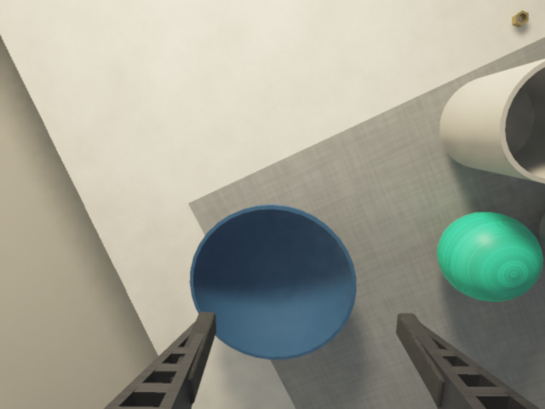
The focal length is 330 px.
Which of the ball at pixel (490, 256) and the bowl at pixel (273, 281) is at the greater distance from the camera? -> The bowl.
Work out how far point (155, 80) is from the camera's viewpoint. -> 29.3 cm.
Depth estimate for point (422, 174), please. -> 29.0 cm.
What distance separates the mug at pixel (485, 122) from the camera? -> 21.0 cm.
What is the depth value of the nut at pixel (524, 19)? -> 25.7 cm.
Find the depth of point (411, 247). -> 30.5 cm.
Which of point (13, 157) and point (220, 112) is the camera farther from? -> Point (13, 157).
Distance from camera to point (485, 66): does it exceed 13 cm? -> Yes.
